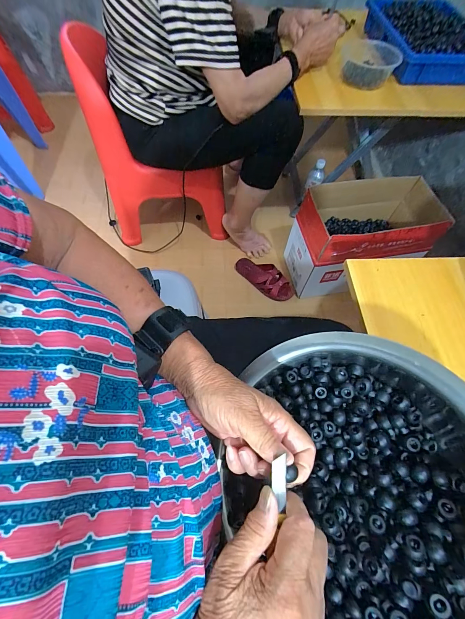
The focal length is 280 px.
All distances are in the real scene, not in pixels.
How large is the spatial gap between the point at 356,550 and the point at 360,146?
1.10 meters

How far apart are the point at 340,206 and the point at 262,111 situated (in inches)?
16.12

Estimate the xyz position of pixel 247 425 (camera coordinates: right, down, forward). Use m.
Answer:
(0.013, 0.100, 0.240)

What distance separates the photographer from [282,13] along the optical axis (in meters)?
0.80

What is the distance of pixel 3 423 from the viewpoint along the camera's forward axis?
128 mm

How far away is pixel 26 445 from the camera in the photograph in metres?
0.13

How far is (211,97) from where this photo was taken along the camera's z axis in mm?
708

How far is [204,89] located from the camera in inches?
27.09

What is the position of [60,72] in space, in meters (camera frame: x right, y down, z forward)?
(-0.817, -1.130, 1.328)

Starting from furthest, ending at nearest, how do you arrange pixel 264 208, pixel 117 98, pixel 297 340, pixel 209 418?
pixel 264 208
pixel 117 98
pixel 297 340
pixel 209 418

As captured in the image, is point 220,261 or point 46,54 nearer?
point 220,261

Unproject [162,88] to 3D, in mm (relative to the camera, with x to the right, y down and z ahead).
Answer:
(-165, -519, 653)

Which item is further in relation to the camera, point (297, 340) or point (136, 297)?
point (297, 340)

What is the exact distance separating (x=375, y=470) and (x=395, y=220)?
0.99 meters

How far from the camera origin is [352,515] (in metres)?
0.28

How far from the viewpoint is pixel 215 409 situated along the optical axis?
24.6 centimetres

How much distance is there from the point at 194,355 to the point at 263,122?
67.1 centimetres

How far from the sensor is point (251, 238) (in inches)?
40.90

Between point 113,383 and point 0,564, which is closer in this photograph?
point 0,564

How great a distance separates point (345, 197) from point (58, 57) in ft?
4.73

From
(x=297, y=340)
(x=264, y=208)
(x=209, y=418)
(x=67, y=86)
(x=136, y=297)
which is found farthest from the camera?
(x=67, y=86)

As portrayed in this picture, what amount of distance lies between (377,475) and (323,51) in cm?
93.9

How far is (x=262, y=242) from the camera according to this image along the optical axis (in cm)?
108.5
